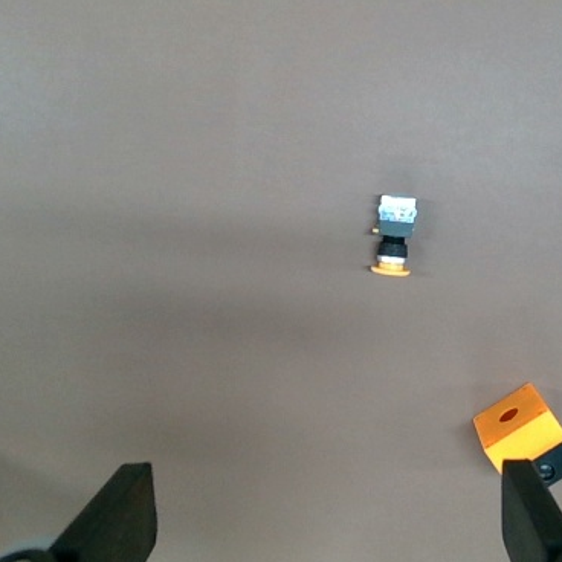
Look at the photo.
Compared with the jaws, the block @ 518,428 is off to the right.
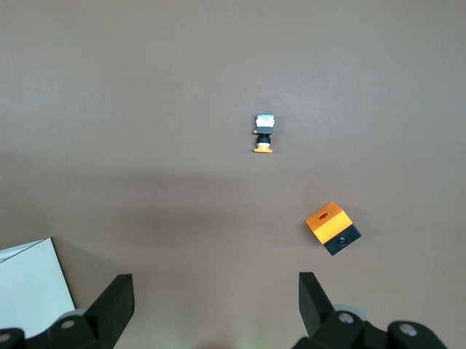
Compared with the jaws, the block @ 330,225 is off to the right.
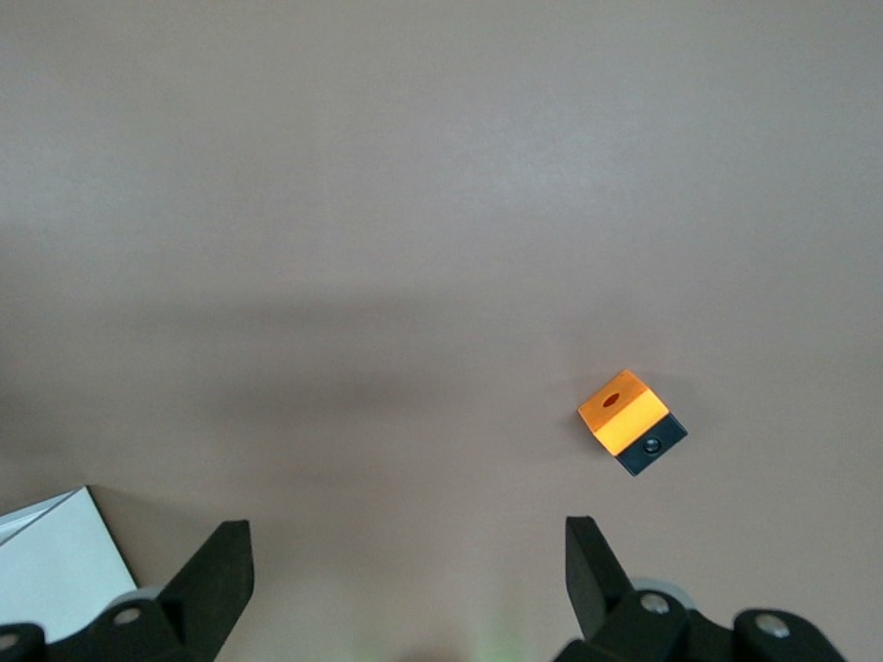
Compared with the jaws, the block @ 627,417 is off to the right.
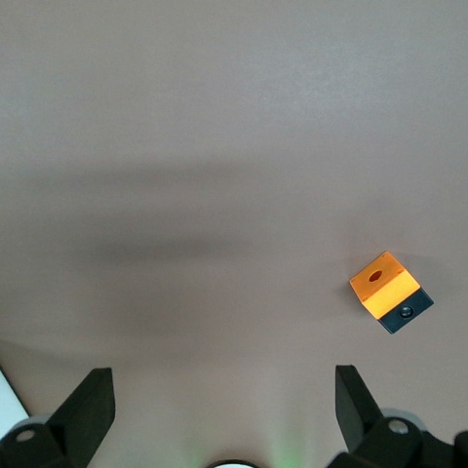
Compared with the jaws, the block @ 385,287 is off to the right.
